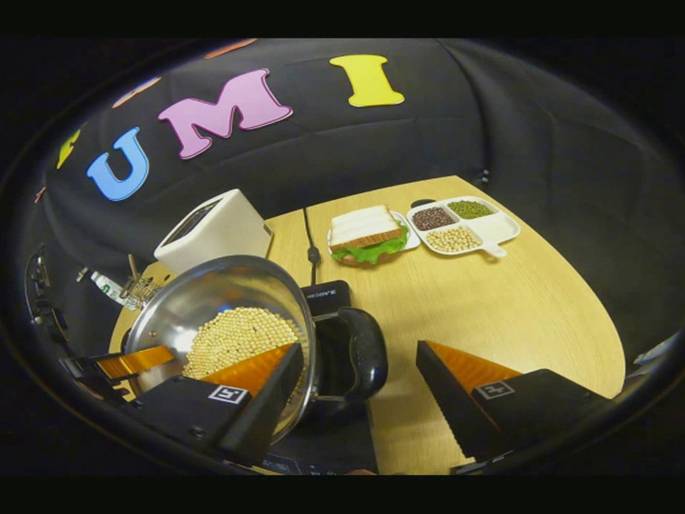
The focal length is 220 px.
[INFO] estimated depth of the point at 480,298: 7.3 inches.
[INFO] front-most of the point at 300,118, the point at 325,273: The point at 325,273.
[INFO] distance from camera to the point at 394,144: 19.4 inches.
[INFO] the point at 424,126 camera depth: 17.4 inches.
[INFO] the point at 378,183 → the point at 394,144 length: 5.7 inches.
[INFO] the point at 300,122 camera depth: 16.7 inches.
[INFO] the point at 378,183 depth from viewpoint: 22.9 inches.
